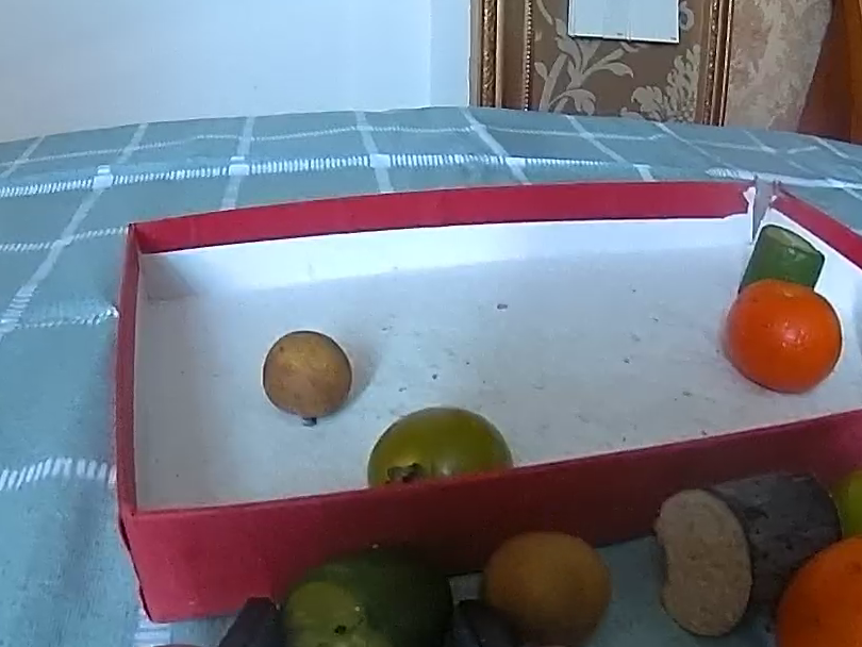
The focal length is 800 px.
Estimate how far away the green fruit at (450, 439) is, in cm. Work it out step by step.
Actual span ~ 3.1 cm
Opposite edges: (372, 451), (500, 433)
Span in pixels = sqrt((500 - 372)**2 + (451 - 433)**2) = 129 px
Distance from the camera = focal length * actual span / span in pixels = 800 * 3.1 / 129 = 19.2 cm
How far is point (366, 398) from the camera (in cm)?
25.4
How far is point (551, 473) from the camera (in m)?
0.172
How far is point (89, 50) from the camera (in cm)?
74.8
